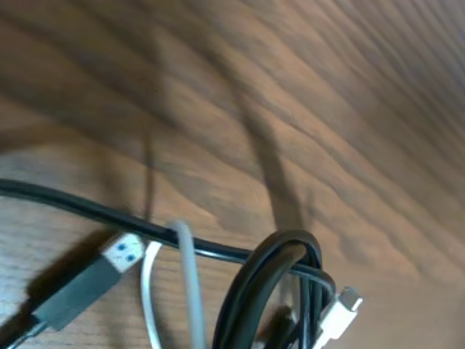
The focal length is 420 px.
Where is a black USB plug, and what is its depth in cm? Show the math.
Location: (83, 281)
Endpoints: (37, 319), (137, 237)
Apparent size = √((137 − 37)² + (319 − 237)²) = 129 px
Actual size ≈ 4.1 cm
Depth = focal length × actual size ÷ apparent size = 420 × 4.1 ÷ 129 = 13.3 cm
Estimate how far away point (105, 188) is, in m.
0.131
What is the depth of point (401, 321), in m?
0.288
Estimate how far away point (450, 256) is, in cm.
29.2
